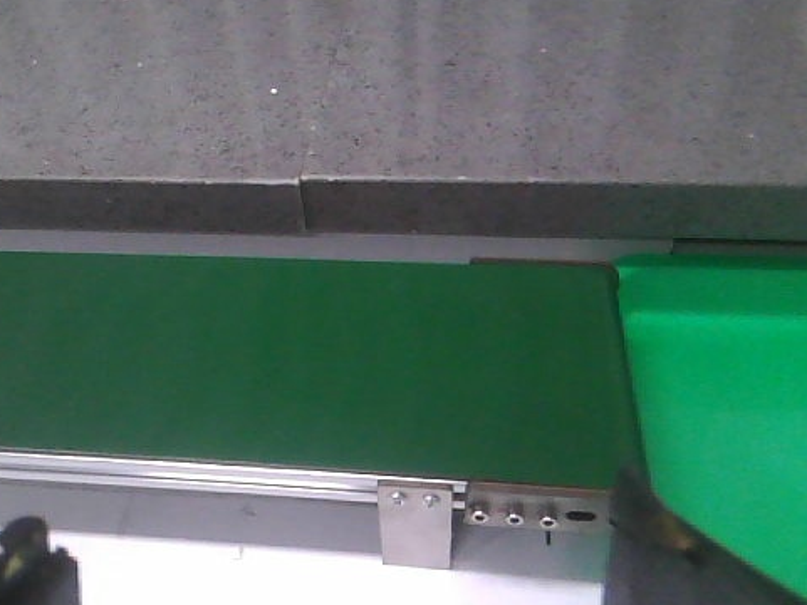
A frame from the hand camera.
The long green conveyor belt @ (x=482, y=371) is at a depth of 41 centimeters.
The long green conveyor belt @ (x=482, y=371) is positioned to the gripper's right.
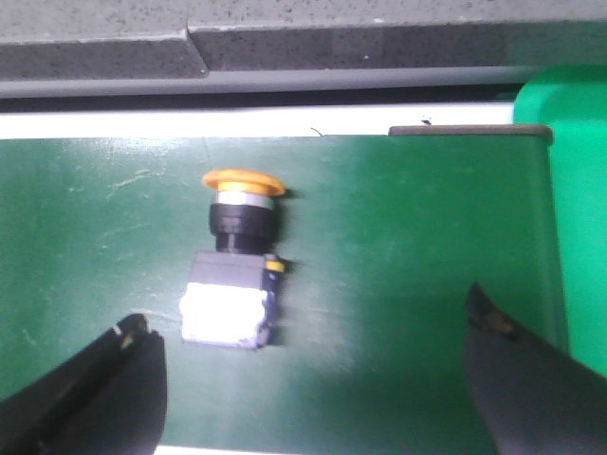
The green tray @ (x=565, y=99) is at a depth of 28 centimeters.
The green tray @ (x=565, y=99) is positioned to the gripper's right.
